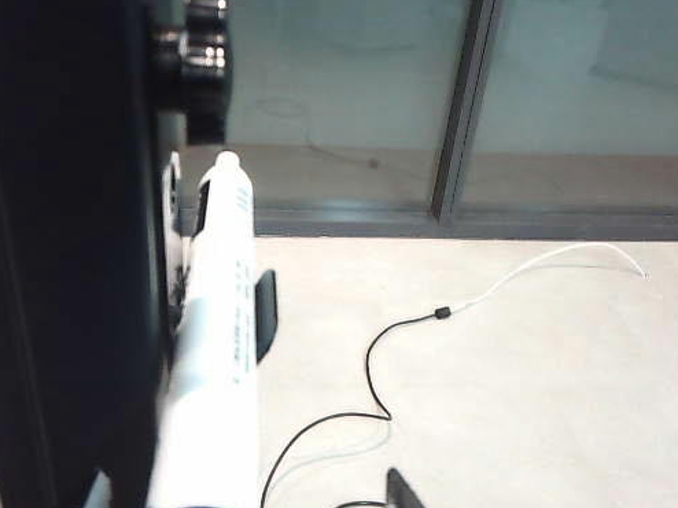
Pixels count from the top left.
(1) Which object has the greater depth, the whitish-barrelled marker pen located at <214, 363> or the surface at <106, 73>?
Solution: the whitish-barrelled marker pen located at <214, 363>
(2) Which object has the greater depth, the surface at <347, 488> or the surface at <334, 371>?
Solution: the surface at <334, 371>
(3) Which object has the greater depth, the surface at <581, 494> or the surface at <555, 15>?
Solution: the surface at <555, 15>
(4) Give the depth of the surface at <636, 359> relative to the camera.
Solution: ~1.58 metres
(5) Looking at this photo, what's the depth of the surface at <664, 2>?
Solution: ~1.66 metres
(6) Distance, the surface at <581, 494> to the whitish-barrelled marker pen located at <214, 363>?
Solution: ~1.28 metres
